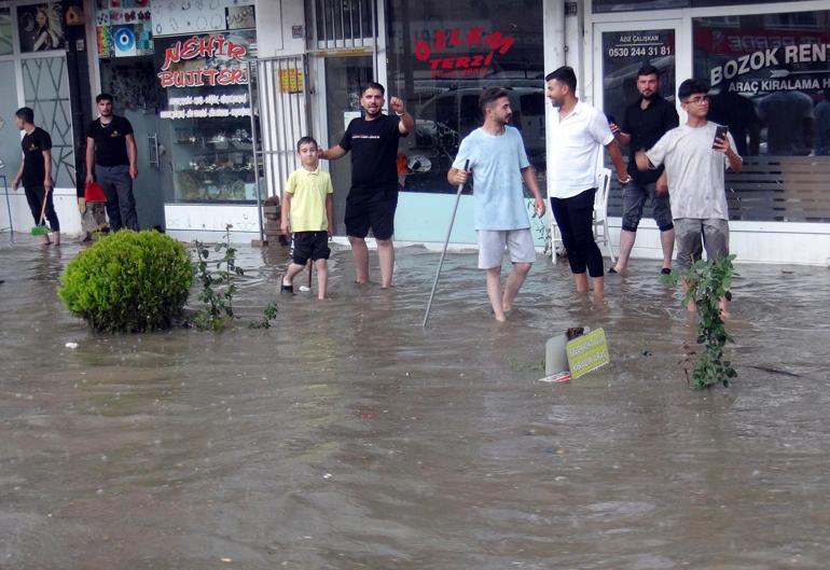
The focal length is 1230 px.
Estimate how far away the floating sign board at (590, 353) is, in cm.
744.9
